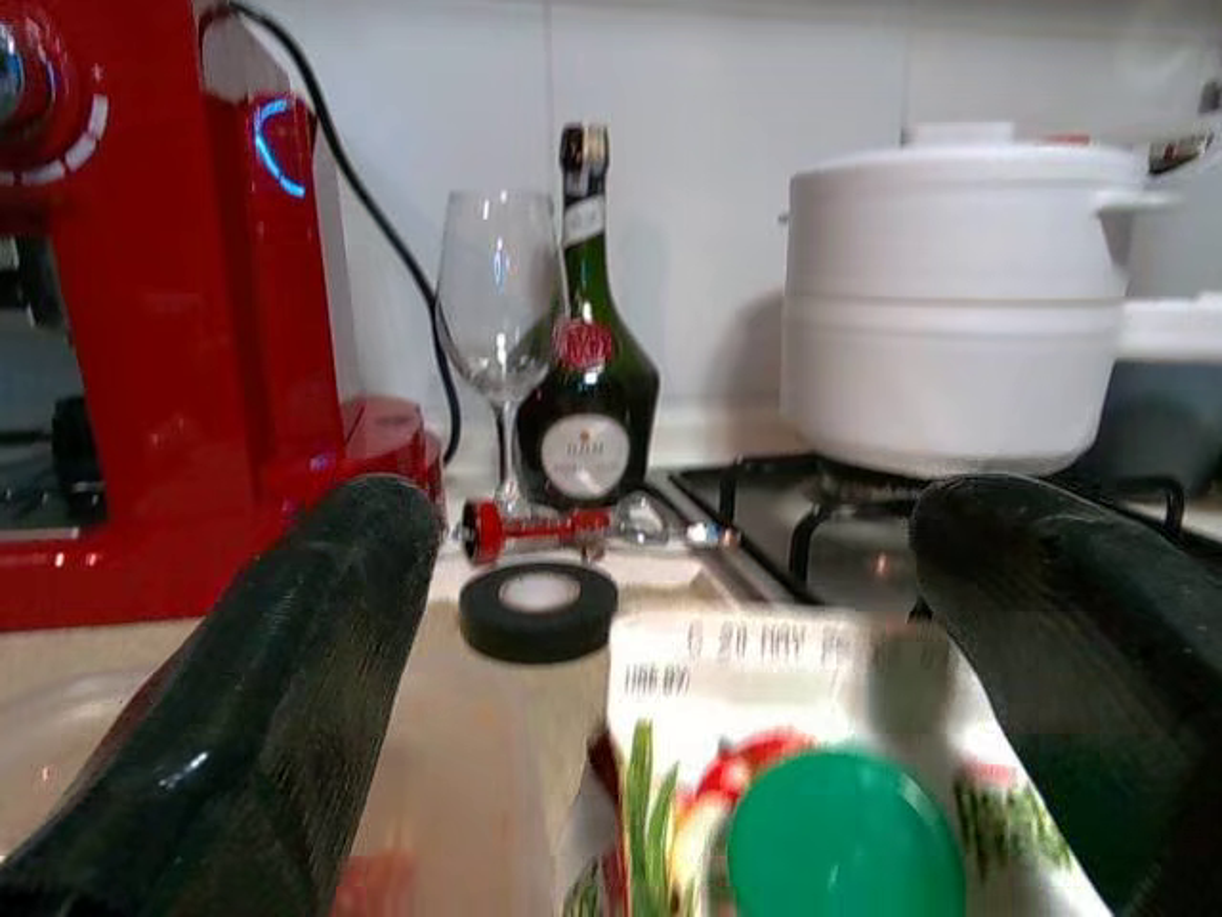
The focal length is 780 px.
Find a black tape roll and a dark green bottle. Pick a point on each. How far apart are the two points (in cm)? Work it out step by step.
Black tape roll: pixel (510, 625), depth ~ 33.0 cm
Dark green bottle: pixel (587, 419), depth ~ 48.3 cm
Difference across the image ~ 9.8 cm
Depth difference = 48.3 - 33.0 = 15.3 cm
Total distance = sqrt(difference across the image**2 + depth difference**2) = sqrt(9.8**2 + 15.3**2) = 18.2 cm
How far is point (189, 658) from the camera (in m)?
0.061
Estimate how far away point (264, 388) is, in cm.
37.0
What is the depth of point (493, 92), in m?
0.542
